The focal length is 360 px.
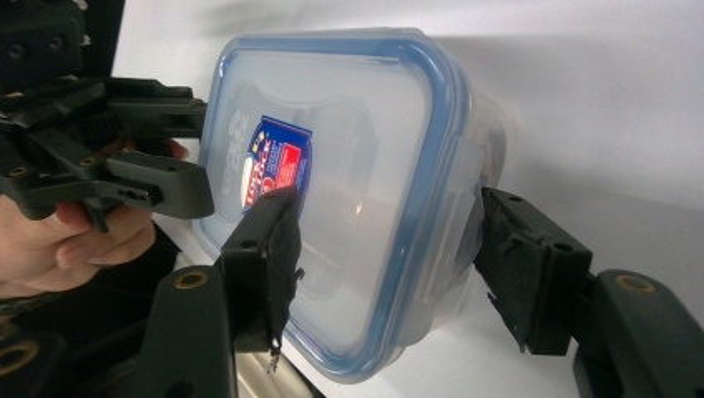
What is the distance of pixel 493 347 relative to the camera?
0.386 feet

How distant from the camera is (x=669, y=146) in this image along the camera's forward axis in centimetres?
9.2

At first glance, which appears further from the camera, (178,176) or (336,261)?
(178,176)

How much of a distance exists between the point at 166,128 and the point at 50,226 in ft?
0.23

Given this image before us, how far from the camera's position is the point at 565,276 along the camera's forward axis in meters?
0.07

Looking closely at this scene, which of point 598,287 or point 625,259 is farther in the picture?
point 625,259

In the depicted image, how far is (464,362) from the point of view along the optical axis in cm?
12.4

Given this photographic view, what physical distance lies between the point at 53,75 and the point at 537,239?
0.23m

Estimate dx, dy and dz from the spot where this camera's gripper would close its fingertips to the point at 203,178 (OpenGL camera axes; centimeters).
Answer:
(-6.6, 1.4, -2.6)

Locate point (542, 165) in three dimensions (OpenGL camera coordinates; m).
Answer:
(0.060, 0.011, -0.112)

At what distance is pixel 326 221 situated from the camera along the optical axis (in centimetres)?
8.7

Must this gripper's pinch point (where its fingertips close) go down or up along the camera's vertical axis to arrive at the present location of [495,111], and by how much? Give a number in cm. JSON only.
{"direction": "up", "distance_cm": 3.6}

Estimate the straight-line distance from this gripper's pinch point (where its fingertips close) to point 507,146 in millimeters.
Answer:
50

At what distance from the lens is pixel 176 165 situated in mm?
138

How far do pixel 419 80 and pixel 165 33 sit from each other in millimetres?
394

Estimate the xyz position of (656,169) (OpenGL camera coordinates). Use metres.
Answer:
(0.080, 0.007, -0.093)

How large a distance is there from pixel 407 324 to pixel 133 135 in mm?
188

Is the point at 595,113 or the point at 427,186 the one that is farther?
the point at 595,113

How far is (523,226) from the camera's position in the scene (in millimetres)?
75

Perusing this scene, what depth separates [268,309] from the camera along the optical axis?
2.71 inches

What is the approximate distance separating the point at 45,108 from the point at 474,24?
0.19 meters

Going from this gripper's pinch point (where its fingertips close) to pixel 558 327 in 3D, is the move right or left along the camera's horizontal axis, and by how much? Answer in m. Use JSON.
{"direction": "right", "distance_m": 0.031}

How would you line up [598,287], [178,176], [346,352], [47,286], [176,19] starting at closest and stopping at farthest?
1. [598,287]
2. [346,352]
3. [178,176]
4. [47,286]
5. [176,19]

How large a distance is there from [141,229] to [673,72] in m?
0.25

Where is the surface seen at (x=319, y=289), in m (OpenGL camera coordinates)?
(-0.008, -0.022, -0.089)

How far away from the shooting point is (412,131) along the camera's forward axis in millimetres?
70

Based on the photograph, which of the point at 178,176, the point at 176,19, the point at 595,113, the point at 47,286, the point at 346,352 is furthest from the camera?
the point at 176,19
